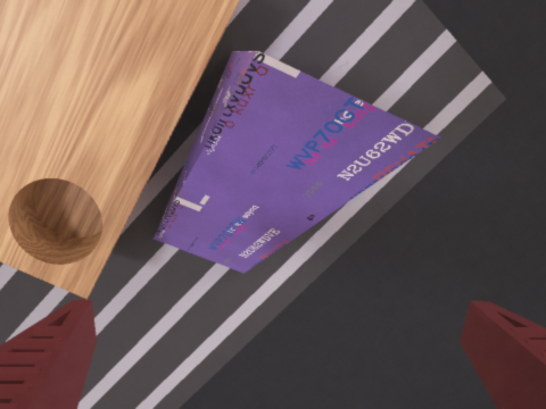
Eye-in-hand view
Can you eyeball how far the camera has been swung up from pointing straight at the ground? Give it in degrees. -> 20
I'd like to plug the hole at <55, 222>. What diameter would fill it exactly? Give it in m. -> 0.044
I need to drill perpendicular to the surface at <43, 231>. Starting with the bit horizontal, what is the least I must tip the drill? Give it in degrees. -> 1
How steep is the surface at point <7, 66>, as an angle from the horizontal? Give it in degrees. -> 0
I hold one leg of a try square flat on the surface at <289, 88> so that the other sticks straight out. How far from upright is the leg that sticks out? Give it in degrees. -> 47
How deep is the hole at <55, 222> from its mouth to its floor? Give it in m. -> 0.035
